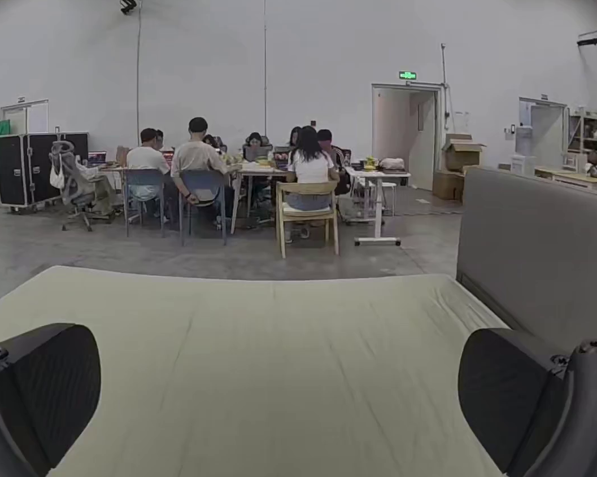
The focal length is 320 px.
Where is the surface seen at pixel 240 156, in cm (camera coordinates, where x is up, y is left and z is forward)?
(111.6, 80.2, 425.9)

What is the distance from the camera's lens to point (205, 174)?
3024mm

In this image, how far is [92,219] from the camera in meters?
3.98

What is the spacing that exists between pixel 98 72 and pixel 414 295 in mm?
6854

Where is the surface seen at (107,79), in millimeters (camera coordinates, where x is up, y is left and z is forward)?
(3037, 3874, 5112)

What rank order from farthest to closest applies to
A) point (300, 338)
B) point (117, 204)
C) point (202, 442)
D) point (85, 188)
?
point (117, 204), point (85, 188), point (300, 338), point (202, 442)

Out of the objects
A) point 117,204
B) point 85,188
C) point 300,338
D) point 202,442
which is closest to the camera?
point 202,442

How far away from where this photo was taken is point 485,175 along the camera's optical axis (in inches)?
44.18

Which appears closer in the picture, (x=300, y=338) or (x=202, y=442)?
(x=202, y=442)

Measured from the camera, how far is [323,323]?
3.610 feet

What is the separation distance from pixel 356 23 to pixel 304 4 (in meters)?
1.08

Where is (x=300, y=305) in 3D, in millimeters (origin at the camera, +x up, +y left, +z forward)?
(-257, -10, 1227)

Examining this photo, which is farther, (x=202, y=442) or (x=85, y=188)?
(x=85, y=188)

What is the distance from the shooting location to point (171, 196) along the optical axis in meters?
3.56

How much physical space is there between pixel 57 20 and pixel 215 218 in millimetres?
6057

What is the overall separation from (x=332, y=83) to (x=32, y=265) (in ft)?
17.91

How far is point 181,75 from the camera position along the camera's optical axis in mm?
5213

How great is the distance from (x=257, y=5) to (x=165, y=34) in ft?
6.18

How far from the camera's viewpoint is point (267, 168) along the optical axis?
364.6 cm

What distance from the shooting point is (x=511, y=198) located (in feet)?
3.17

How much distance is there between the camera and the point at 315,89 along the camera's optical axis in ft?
17.90

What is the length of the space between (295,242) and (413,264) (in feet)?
4.23
